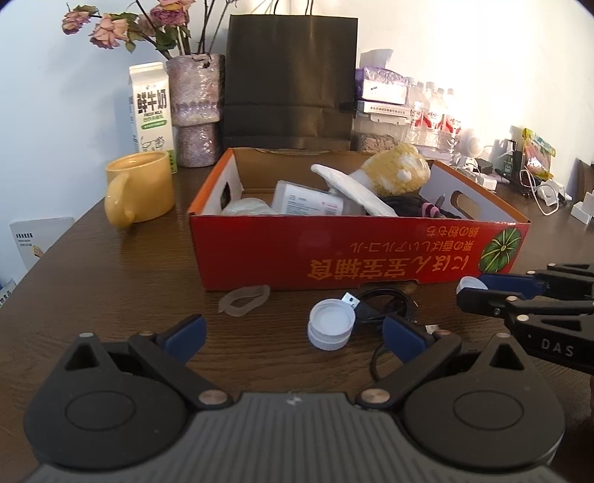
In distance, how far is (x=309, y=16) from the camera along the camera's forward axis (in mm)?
399

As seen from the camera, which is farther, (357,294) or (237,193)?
(237,193)

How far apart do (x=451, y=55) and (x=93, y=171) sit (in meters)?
1.04

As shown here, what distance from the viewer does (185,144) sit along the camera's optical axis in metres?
0.52

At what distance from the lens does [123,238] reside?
0.965 ft

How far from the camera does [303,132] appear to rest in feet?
1.71

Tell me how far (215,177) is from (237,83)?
31.9cm

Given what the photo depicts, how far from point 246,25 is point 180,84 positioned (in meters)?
0.17

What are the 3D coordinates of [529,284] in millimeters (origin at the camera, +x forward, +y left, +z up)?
(152, -178, -28)

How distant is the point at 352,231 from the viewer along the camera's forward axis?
0.20 metres

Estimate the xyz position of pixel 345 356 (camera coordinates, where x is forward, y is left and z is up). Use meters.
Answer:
(0.174, -0.034, -0.073)

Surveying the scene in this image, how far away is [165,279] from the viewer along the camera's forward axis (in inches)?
9.22

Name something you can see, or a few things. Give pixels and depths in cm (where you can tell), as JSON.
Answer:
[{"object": "black cable", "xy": [387, 307]}, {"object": "bench", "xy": [111, 281], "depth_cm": 22.6}]

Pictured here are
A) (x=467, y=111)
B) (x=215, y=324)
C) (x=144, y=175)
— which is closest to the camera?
(x=215, y=324)

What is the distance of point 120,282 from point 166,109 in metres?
0.37

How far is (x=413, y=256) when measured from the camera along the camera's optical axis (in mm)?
216

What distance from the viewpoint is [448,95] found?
55.4cm

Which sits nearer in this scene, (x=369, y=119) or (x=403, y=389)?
(x=403, y=389)
